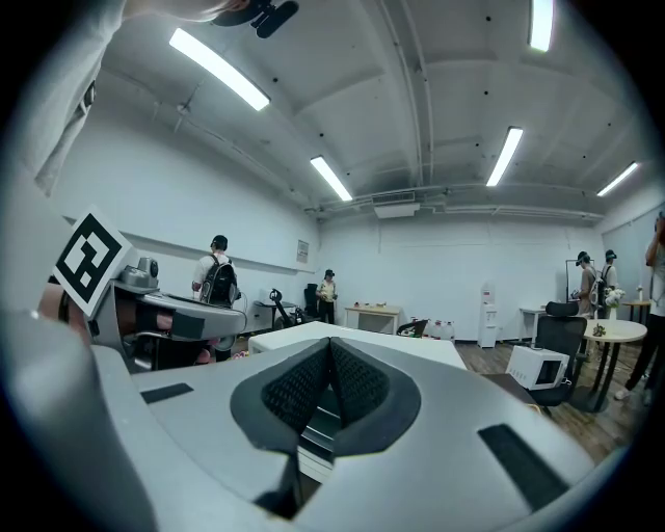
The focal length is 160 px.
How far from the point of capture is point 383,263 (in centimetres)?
368.1

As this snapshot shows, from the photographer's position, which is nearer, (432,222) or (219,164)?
(219,164)

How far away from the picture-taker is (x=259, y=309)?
295.5 centimetres

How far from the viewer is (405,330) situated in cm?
232.8

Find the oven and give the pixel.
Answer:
[537,367]

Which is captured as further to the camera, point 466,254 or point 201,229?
point 466,254

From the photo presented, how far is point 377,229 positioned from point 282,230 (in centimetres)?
236.5

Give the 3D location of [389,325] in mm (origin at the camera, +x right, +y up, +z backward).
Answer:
(1305, -1446, -3322)

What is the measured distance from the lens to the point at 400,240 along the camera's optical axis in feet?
11.701

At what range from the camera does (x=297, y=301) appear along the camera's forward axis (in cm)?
401.7

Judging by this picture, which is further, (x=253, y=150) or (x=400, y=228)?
(x=400, y=228)

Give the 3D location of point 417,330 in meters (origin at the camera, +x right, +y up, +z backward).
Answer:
(1.387, -1.116, -2.253)

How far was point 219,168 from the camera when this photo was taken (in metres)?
2.078

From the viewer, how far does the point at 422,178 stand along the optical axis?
8.929 ft

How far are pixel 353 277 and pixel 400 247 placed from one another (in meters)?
1.382

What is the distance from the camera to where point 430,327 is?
2717 mm

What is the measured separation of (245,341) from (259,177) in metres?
3.196

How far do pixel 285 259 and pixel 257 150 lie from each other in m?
2.333
